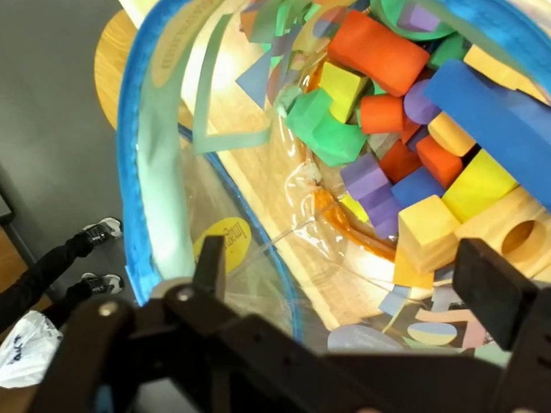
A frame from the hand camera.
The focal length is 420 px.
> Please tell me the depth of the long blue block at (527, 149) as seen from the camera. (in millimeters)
The long blue block at (527, 149) sits about 291 mm away.
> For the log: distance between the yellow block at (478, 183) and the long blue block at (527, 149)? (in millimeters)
About 55 mm, straight-line.
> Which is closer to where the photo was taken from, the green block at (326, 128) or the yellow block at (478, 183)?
That would be the yellow block.
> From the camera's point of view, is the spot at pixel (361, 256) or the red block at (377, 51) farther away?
The spot at pixel (361, 256) is the farther one.
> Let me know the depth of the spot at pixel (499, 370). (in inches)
Roughly 3.6 in from the viewpoint.
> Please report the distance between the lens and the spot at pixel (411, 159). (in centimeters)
Roughly 42.4 cm from the viewpoint.
